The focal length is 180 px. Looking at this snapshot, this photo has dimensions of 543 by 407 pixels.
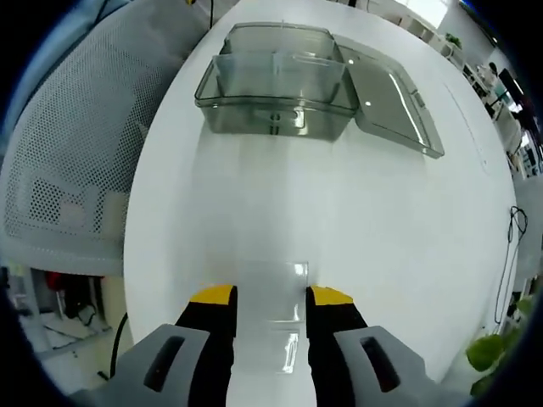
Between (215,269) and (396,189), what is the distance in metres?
0.174

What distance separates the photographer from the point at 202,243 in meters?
0.129

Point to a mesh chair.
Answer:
(76, 127)

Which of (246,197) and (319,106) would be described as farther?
(246,197)

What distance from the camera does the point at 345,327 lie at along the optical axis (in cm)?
6.1

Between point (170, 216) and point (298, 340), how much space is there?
14.6cm

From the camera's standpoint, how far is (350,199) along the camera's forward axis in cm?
13.8

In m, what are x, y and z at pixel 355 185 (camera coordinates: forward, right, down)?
(0.140, 0.071, -0.019)

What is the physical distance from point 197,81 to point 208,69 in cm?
8.1

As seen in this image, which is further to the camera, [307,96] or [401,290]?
[307,96]

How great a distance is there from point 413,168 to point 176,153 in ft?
0.789

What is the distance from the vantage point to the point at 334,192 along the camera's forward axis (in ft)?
0.455

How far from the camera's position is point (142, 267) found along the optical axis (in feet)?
0.402

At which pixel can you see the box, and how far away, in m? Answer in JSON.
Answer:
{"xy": [281, 80], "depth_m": 0.134}

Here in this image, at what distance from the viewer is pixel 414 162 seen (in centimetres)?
14.8

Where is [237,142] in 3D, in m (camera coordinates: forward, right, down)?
(0.146, -0.029, -0.056)

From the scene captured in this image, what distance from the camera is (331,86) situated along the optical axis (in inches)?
5.25

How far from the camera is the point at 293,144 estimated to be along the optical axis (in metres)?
0.146

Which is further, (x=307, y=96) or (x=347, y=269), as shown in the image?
(x=307, y=96)
